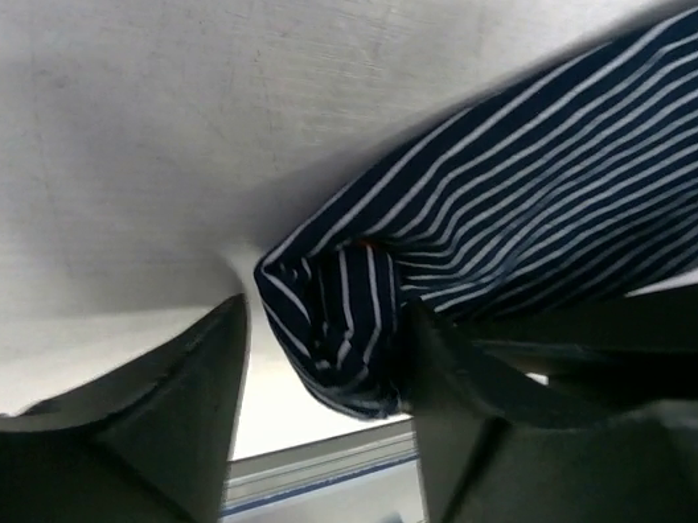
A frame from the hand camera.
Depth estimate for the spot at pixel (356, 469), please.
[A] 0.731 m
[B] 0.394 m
[B] 0.394 m
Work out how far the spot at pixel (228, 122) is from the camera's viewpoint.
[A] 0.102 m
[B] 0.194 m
[A] 0.102 m
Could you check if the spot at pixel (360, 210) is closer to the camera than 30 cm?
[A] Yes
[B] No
[A] Yes
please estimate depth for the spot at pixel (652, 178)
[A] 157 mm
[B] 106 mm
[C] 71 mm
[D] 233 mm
[A] 157 mm
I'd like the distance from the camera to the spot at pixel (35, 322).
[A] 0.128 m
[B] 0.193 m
[A] 0.128 m
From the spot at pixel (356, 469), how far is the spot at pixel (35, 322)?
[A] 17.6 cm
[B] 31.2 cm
[B] 31.2 cm
